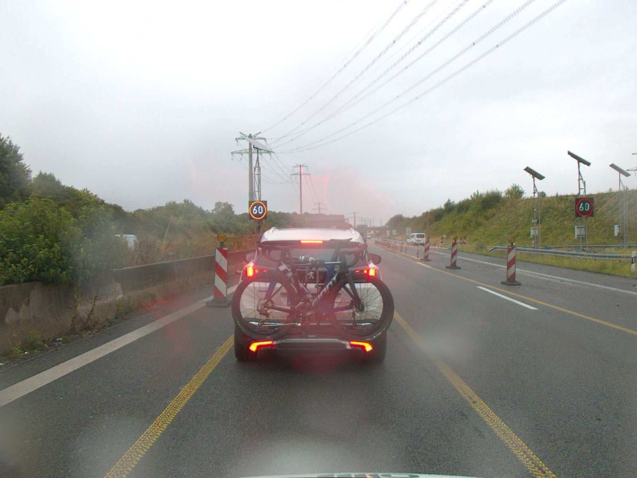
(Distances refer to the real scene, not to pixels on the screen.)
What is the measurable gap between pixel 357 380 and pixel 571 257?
3519 cm

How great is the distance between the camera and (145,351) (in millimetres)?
8427

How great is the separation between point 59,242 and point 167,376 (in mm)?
3940

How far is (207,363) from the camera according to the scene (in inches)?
299

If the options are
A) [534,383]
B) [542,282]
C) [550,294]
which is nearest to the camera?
[534,383]

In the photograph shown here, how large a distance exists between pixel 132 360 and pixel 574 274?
21.7m

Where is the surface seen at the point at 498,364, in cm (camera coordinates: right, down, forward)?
(214, 142, 758)

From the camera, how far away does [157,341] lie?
9044 mm

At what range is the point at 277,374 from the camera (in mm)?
6316

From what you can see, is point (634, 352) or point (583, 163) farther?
point (583, 163)

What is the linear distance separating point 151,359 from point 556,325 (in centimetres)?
677

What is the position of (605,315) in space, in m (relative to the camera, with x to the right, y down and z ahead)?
(5.62, 1.42, 12.46)

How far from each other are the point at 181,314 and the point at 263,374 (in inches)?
246

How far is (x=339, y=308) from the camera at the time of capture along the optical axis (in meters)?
7.12

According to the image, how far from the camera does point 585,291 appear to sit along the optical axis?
17.8 meters

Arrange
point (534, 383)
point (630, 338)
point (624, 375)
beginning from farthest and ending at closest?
1. point (630, 338)
2. point (624, 375)
3. point (534, 383)

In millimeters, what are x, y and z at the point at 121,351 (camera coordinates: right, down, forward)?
(-2539, 1380, 8349)

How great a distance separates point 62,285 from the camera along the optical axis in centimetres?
947

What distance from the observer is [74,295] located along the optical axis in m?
9.64

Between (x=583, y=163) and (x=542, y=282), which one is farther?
(x=583, y=163)

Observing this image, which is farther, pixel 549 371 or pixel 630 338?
pixel 630 338

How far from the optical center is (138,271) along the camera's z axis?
13149 millimetres

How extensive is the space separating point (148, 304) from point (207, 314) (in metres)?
1.20
